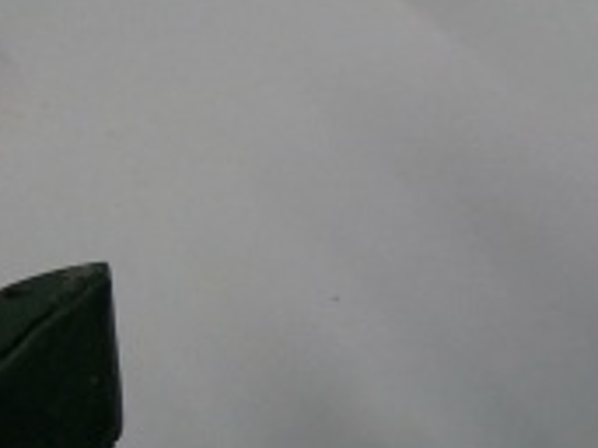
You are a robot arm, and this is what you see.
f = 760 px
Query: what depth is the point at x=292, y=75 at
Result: 0.205 m.
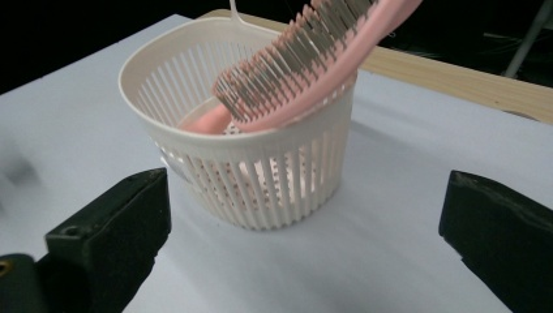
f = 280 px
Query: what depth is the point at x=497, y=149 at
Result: 0.231 m.
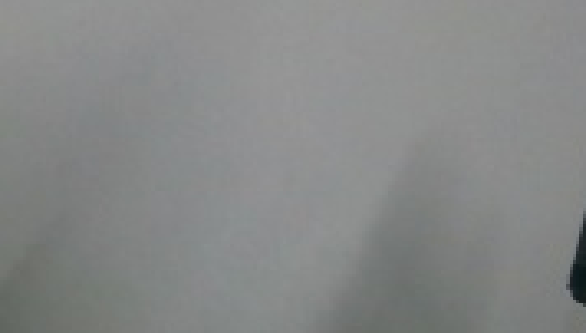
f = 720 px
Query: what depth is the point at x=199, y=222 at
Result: 0.130 m.
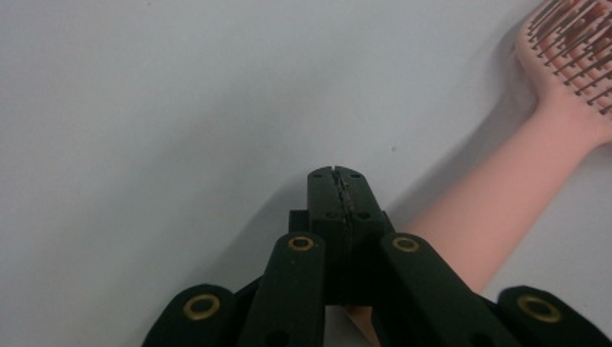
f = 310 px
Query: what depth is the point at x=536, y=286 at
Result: 0.111 m.
